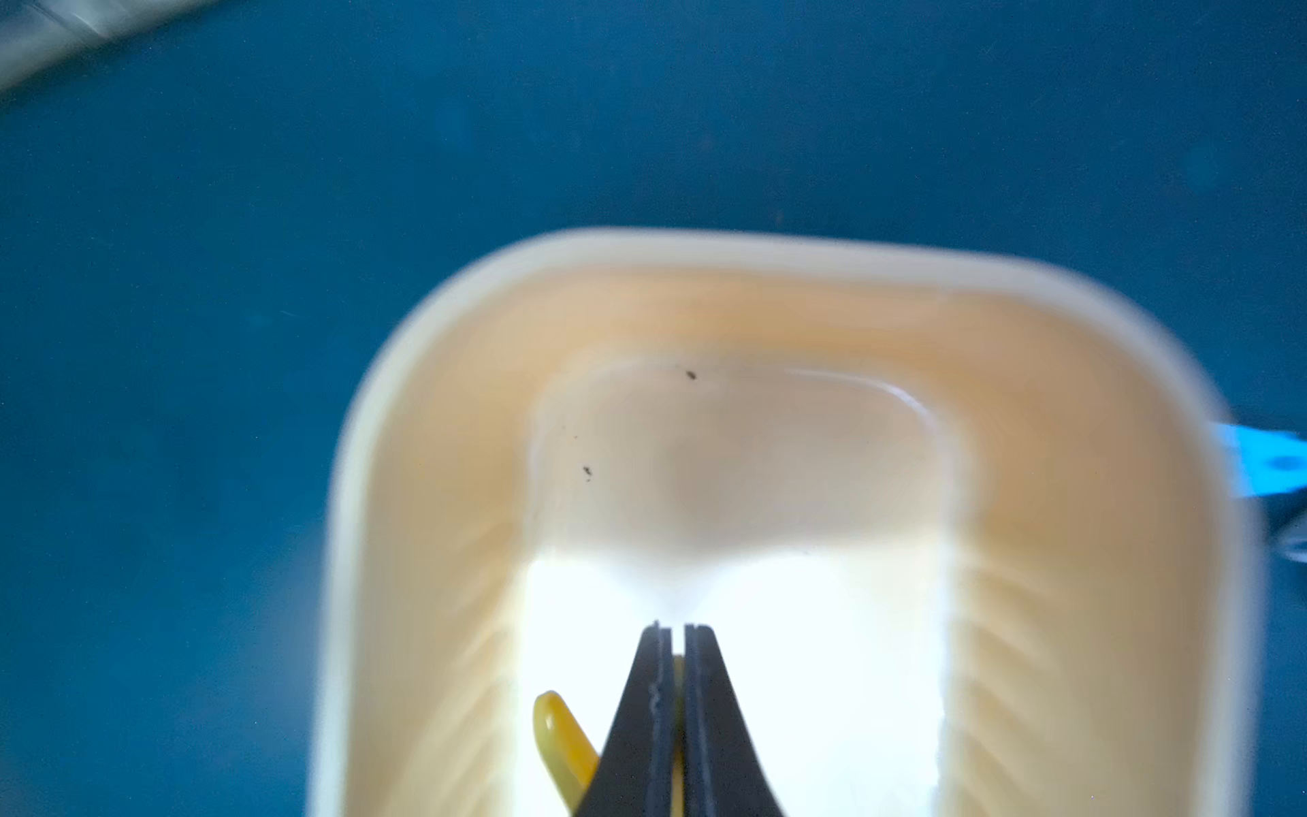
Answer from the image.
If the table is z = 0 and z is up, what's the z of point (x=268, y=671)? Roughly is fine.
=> approx. 0 cm
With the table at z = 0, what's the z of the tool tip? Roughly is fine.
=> approx. 6 cm
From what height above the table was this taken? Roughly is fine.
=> approx. 15 cm
